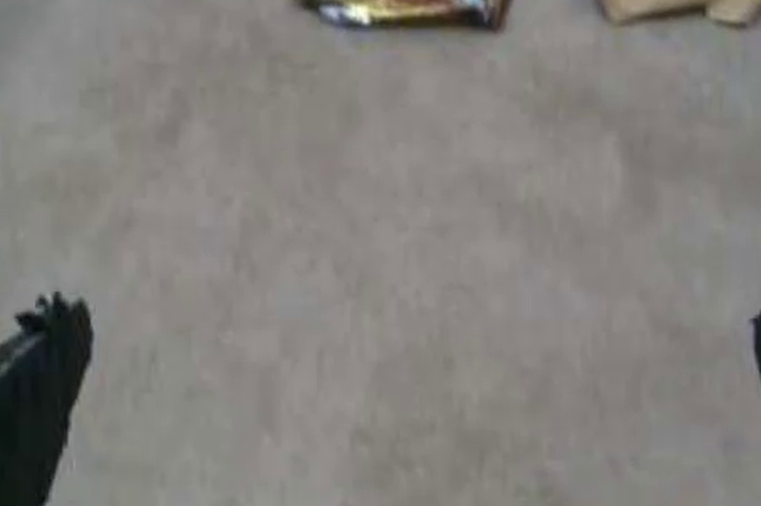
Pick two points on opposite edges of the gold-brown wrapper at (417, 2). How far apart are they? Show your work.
Actual size ≈ 20.0 cm
Edge pixels: (295, 0), (508, 5)
Apparent size = √((508 − 295)² + (5 − 0)²) = 213 px
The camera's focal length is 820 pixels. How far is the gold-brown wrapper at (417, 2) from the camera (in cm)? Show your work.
Distance = focal length × actual size / apparent size = 820 × 20.0 / 213 = 77.0 cm
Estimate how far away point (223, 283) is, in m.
0.576
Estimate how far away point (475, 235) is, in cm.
59.2
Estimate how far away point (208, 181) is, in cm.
64.3
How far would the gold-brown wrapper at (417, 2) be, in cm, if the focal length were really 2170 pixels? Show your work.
Distance = focal length × actual size / apparent size = 2170 × 20.0 / 213 = 203.8 cm
